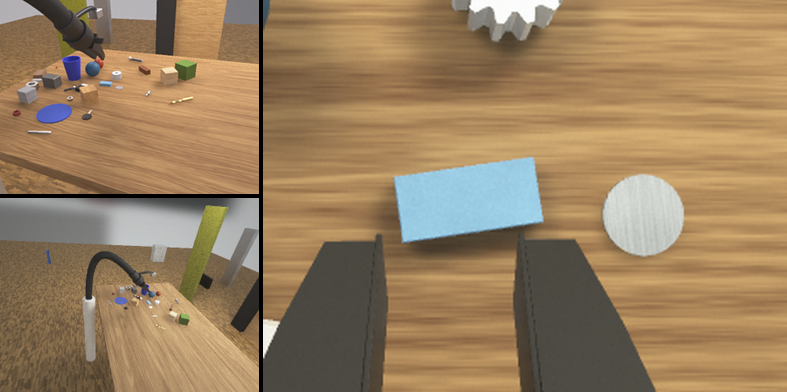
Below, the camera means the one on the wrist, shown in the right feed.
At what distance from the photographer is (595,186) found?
23.4 centimetres

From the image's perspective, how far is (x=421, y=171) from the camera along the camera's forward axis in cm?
22.8

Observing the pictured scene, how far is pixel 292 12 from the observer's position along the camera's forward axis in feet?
0.739

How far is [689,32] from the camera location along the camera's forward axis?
0.784 feet

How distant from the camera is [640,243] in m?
0.233

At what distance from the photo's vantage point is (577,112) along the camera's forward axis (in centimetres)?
23.4

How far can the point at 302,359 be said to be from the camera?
0.319ft

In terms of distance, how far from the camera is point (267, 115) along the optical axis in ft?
0.733

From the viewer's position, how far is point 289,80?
0.736 feet
